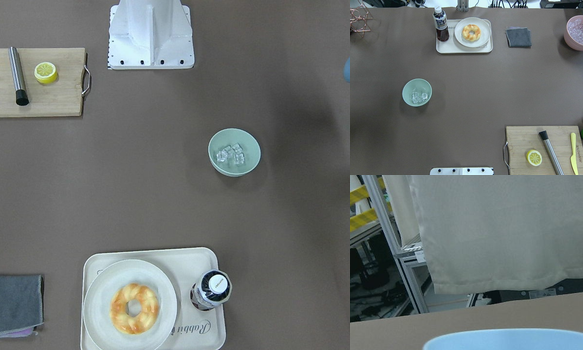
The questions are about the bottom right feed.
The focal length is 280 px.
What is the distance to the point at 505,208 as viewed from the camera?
39.68 inches

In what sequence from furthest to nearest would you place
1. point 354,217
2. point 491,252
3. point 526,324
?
point 354,217, point 491,252, point 526,324

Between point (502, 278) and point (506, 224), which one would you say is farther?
point (502, 278)

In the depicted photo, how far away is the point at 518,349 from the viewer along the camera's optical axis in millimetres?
219

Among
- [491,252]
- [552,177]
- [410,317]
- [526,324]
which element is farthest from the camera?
[491,252]

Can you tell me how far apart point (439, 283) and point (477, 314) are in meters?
0.68

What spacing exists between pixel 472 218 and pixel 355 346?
0.66 metres

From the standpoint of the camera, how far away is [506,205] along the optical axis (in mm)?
1002

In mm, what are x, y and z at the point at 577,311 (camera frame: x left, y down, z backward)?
(-177, 78, -426)

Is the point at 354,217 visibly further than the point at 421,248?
Yes

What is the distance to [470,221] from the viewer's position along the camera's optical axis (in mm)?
1051

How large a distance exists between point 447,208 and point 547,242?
0.39 m

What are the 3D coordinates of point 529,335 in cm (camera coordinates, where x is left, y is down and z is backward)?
(-5.5, 6.4, -23.4)

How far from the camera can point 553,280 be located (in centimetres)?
105.0

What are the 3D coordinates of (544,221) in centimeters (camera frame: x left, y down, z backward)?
(-28.4, -14.9, -99.2)

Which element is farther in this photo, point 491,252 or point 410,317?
point 491,252

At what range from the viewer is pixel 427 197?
1.05 meters

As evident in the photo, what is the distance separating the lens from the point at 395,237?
119.0cm

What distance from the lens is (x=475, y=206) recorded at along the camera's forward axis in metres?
1.03

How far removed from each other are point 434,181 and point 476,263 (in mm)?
343

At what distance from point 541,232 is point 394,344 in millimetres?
705

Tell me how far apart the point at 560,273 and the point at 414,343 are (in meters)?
0.75

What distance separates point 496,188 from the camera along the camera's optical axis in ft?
3.26
